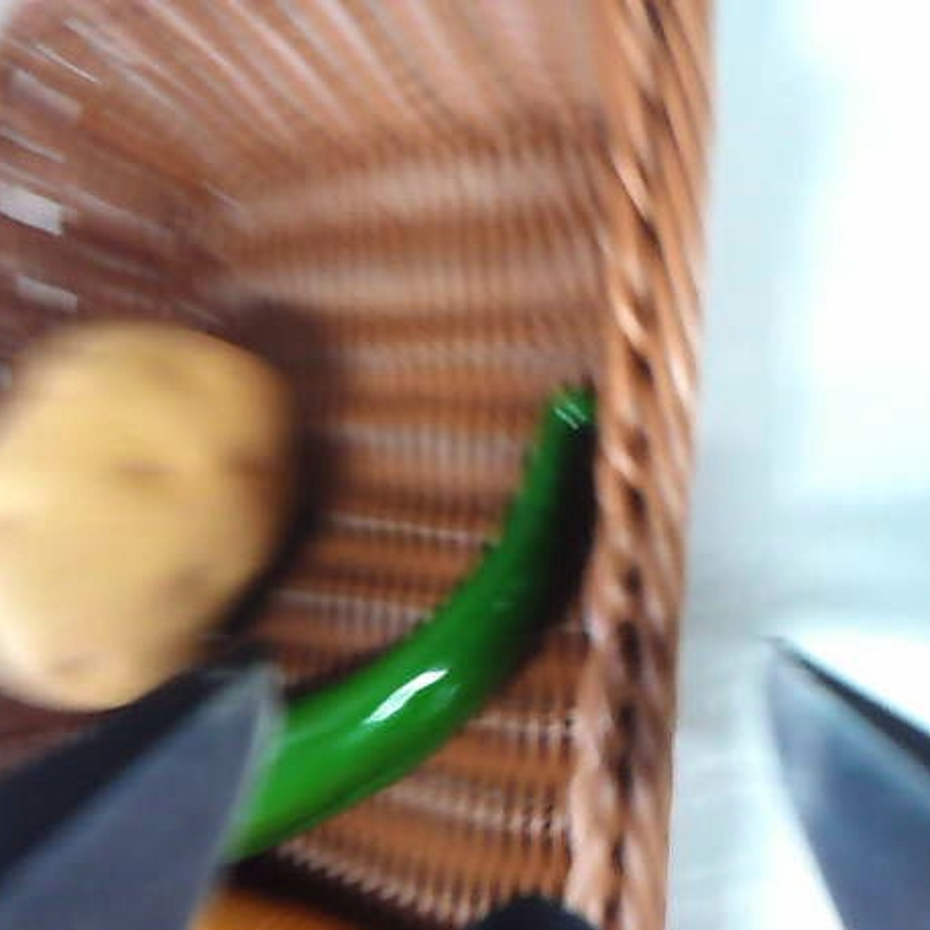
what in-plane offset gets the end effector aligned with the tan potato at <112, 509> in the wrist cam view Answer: 0.081 metres left, 0.001 metres up
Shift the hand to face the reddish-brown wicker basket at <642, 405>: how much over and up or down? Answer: 0.018 metres right, 0.033 metres up
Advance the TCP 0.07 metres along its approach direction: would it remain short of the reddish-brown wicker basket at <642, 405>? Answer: nope
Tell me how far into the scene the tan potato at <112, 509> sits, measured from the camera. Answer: approximately 0.184 metres
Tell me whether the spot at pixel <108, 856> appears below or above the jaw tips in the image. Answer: below
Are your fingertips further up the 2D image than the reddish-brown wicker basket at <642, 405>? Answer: nope
